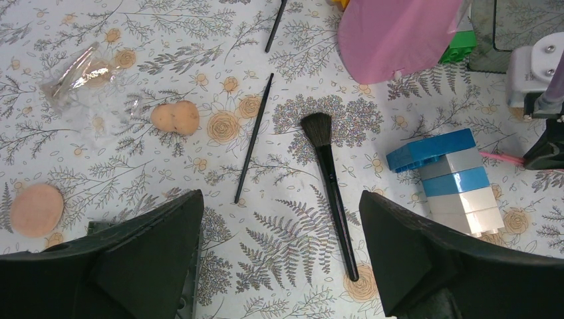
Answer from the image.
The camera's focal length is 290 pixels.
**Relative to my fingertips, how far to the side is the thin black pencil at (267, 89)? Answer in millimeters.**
left: 18 mm

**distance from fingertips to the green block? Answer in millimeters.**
316 mm

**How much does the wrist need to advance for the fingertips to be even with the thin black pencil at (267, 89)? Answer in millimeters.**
213 mm

